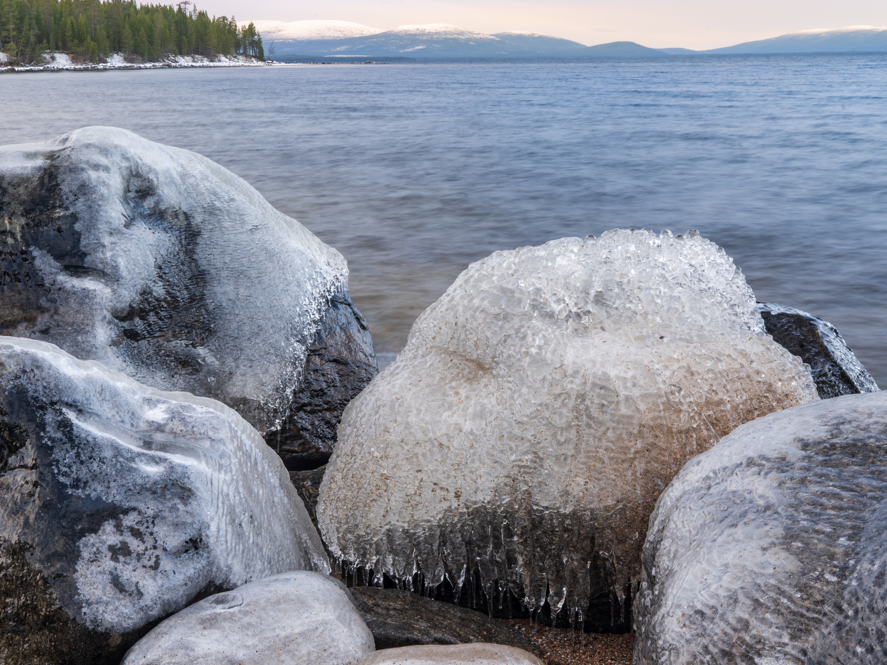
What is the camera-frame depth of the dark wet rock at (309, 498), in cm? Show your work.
Opposite edges: (324, 465), (316, 526)
Actual size parallel to the image plane ≈ 29.6 cm
Size in the image = √((324 − 316)² + (526 − 465)²) = 62 px
Focal length ≈ 880 px
Distance from the camera = focal length × actual size ÷ size in the image = 880 × 29.6 ÷ 62 = 420.1 cm
